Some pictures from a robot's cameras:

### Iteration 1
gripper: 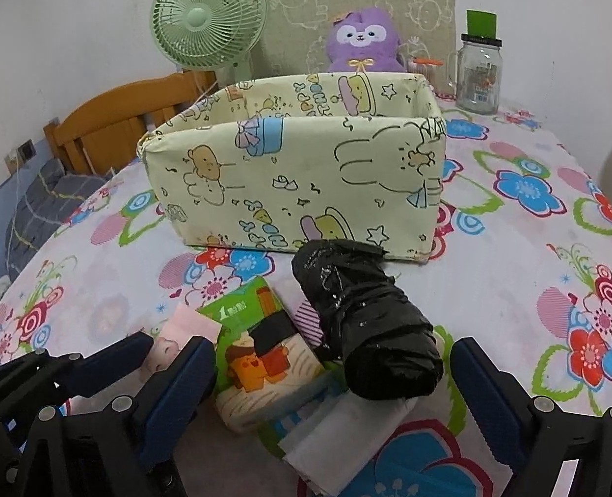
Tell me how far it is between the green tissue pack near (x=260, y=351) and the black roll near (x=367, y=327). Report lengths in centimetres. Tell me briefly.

About 5.3 centimetres, straight-line.

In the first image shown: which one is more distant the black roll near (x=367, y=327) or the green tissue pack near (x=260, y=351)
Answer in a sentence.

The green tissue pack is further away.


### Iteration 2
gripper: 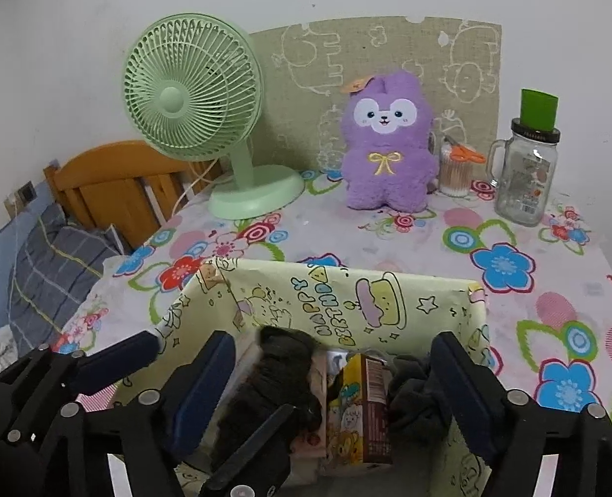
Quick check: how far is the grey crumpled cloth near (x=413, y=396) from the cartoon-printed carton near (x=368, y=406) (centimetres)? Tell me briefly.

Roughly 2.5 centimetres.

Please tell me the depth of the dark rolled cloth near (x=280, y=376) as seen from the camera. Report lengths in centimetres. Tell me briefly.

Depth: 15.6 centimetres.

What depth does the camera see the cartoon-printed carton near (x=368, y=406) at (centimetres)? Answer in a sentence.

The cartoon-printed carton near (x=368, y=406) sits about 15.0 centimetres away.


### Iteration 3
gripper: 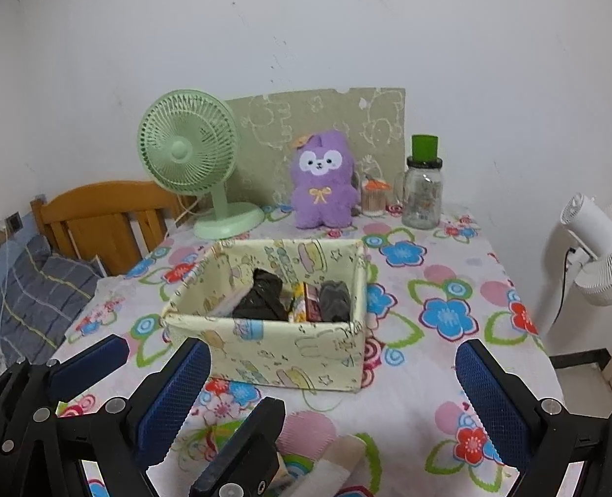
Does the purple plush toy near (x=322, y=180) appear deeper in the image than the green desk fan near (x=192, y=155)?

Yes.

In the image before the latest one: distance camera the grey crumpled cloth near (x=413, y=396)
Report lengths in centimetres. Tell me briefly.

14.2 centimetres, roughly.

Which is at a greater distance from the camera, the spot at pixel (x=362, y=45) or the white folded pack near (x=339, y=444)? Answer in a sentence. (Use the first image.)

The spot at pixel (x=362, y=45), it's more distant.


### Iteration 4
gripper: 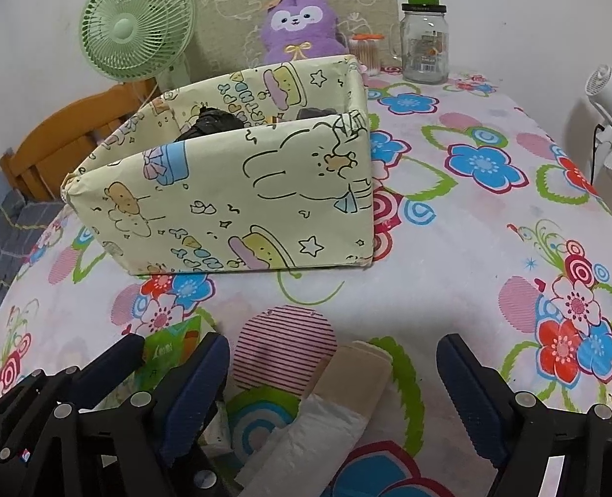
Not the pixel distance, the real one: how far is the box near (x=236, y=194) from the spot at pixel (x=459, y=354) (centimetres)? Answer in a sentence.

My estimate is 12.1 centimetres.

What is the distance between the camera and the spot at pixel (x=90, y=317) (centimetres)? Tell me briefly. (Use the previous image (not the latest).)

42.6 centimetres or so.


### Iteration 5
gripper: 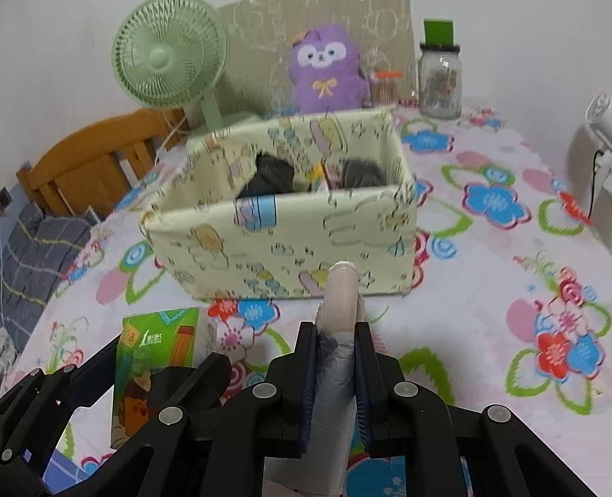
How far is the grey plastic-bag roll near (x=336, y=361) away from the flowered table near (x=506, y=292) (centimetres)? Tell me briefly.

Somewhere around 17.8 centimetres.

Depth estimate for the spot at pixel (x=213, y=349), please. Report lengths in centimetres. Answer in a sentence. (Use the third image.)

The camera is 27.2 centimetres from the spot at pixel (x=213, y=349).

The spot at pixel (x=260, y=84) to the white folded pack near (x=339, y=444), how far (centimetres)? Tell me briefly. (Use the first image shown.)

~30.5 centimetres

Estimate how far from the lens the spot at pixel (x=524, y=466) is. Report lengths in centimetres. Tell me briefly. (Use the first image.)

Somewhere near 3.9 centimetres.

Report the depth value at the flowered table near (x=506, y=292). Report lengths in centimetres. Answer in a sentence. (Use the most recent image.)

That's 20.2 centimetres.

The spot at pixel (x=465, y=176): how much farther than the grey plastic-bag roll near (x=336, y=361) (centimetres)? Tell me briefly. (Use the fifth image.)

Roughly 22.0 centimetres.

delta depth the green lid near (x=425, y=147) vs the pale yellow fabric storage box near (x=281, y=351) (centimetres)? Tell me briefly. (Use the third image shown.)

About 25.2 centimetres further away.

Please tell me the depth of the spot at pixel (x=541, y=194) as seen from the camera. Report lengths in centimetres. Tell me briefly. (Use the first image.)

23.0 centimetres from the camera.

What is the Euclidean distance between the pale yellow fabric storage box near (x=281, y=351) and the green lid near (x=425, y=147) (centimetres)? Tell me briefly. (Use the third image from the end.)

Approximately 44.8 centimetres.

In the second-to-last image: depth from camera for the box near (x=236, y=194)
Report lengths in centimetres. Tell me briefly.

14.6 centimetres, roughly.

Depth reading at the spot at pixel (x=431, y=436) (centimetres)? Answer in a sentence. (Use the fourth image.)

I'd say 10.9 centimetres.

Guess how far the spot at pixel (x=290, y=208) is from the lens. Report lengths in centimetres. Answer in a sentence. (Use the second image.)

I'd estimate 46.7 centimetres.

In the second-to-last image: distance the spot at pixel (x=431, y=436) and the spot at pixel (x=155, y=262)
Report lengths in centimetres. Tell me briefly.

roughly 19.8 centimetres

